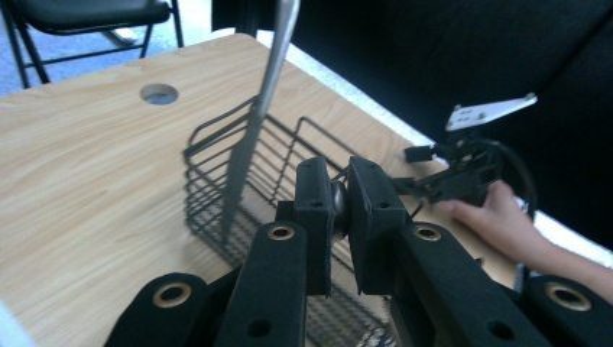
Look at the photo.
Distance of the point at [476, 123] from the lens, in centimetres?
Approx. 35.0 centimetres.
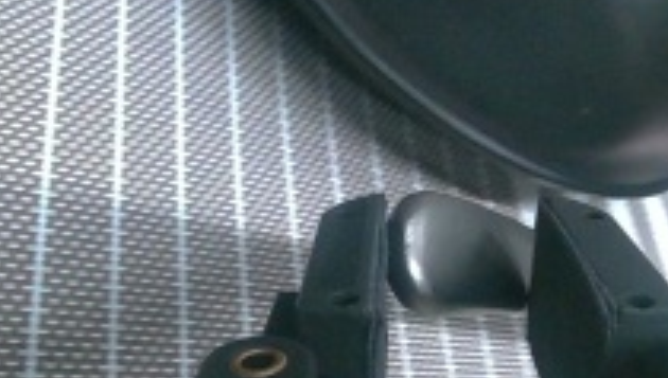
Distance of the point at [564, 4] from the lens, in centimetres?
Approx. 26.3 centimetres.
